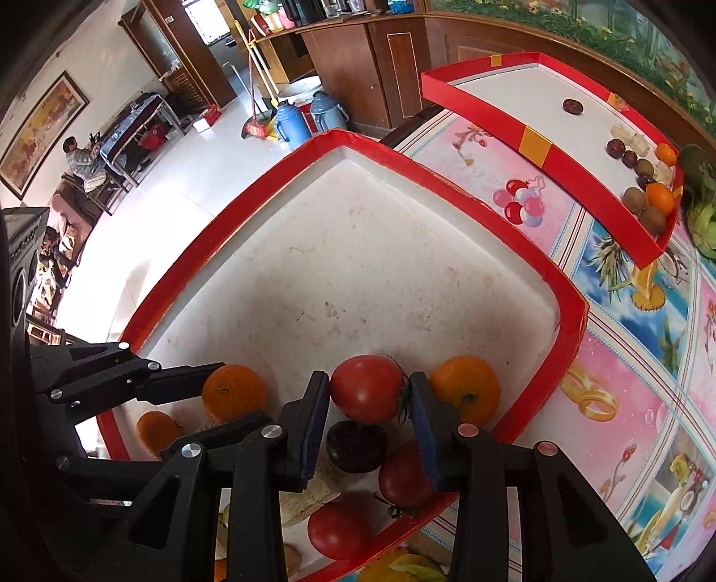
Of the point at <211, 190> and the point at <329, 442>, which sits deeper in the scene?
Answer: I think the point at <211, 190>.
Of the point at <403, 507> and the point at <406, 333>, which sits deeper in the scene?
Answer: I think the point at <406, 333>.
Of the point at <402, 534> and the point at <267, 408>, which sits deeper in the scene?
Answer: I think the point at <267, 408>.
